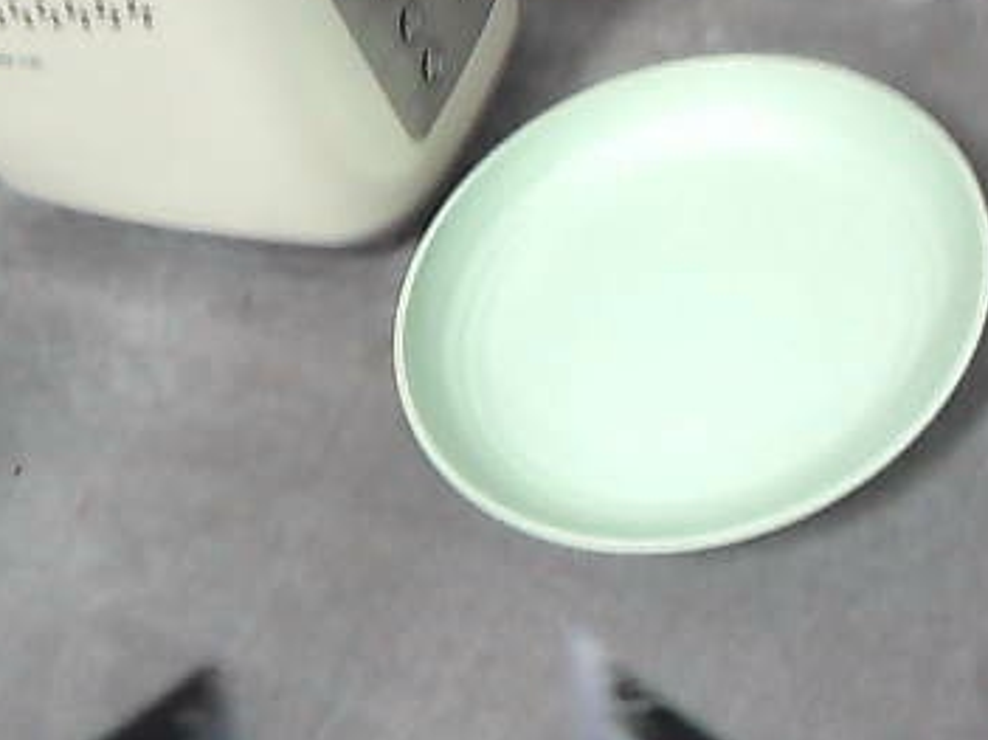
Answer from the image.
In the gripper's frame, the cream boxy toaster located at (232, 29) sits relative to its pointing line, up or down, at 0.05 m up.
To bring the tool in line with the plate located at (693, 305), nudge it right.
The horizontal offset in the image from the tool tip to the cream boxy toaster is 0.06 m left.
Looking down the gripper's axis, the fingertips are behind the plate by 0.30 m.
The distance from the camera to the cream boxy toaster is 0.40 m.
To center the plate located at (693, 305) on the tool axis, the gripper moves 0.10 m right and 0.04 m down.
